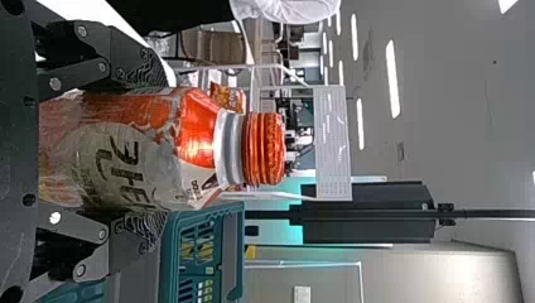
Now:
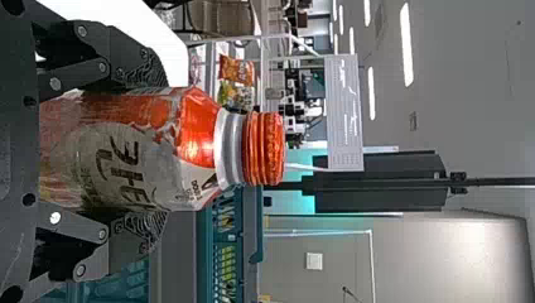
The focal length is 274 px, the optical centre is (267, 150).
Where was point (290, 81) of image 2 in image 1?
[281, 110]
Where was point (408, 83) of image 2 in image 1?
[395, 115]
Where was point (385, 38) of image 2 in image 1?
[372, 72]
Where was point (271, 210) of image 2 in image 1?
[258, 239]
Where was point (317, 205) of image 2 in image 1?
[305, 235]
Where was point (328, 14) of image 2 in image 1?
[319, 48]
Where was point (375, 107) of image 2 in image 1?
[364, 138]
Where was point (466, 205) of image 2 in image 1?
[455, 237]
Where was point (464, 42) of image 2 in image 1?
[447, 78]
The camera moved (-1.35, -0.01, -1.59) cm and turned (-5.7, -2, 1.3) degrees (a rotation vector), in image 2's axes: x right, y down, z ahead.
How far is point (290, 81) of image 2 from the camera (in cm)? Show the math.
Match in image 1: (281, 110)
Lens distortion: small
Corrected for the turn = (281, 110) rotated by (5.7, 2, -1.3) degrees = (290, 81)
Shift in x = 290 − 290 = 0 px, too small to triangulate
Depth ≈ 838.0 cm
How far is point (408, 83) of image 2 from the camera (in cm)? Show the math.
Match in image 1: (395, 115)
Lens distortion: small
Corrected for the turn = (395, 115) rotated by (5.7, 2, -1.3) degrees = (408, 83)
Shift in x = 408 − 408 = 0 px, too small to triangulate
Depth ≈ 409.1 cm
